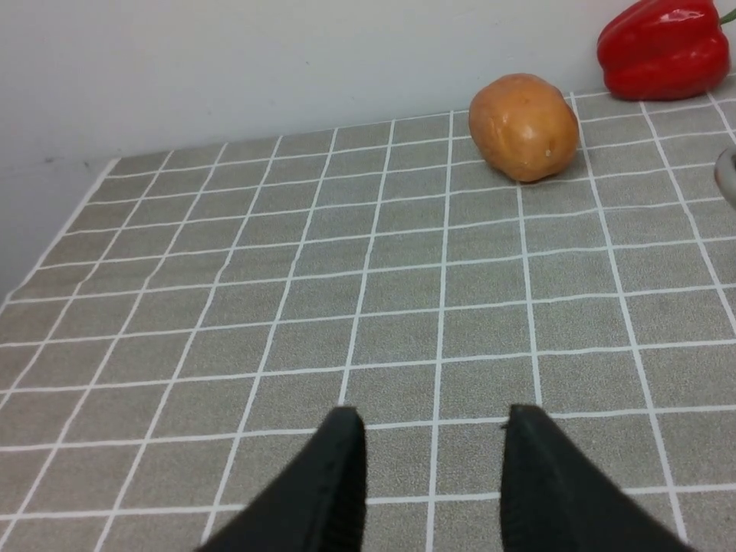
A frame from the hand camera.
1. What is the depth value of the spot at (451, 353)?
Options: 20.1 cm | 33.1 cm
33.1 cm
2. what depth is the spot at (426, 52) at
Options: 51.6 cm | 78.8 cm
51.6 cm
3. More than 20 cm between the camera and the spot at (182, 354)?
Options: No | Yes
Yes
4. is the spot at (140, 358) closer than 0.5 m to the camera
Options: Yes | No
Yes
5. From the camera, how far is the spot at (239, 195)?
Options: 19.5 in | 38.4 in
19.5 in
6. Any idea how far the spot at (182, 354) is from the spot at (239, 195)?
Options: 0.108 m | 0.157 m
0.157 m
